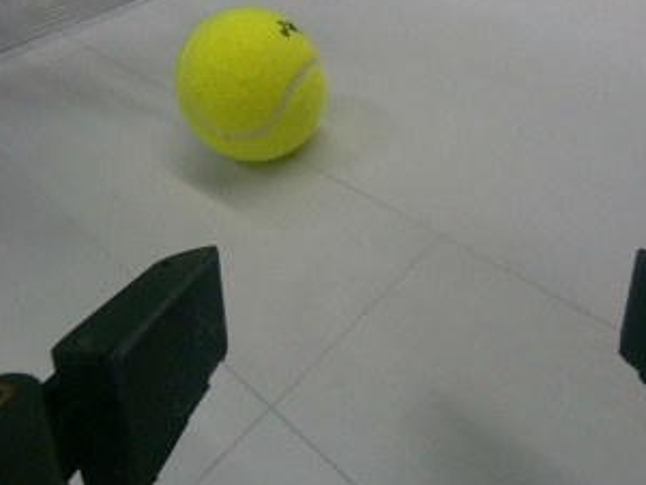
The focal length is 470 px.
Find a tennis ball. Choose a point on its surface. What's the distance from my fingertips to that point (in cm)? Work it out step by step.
Where the fingertips would meet: at (416, 273), depth ≈ 11.2 cm
Tennis ball: at (247, 74), depth ≈ 18.6 cm
Forward = object depth - fingertip depth = 18.6 - 11.2 = 7.4 cm
Right of the fingertips ≈ -6.1 cm
Down from the fingertips ≈ -7.5 cm
Distance = √(forward² + right² + down²) = √(7.4² + (-6.1)² + (-7.5)²) = 12.2 cm
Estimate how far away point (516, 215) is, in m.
0.20
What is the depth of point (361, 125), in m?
0.25
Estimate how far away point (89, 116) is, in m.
0.27
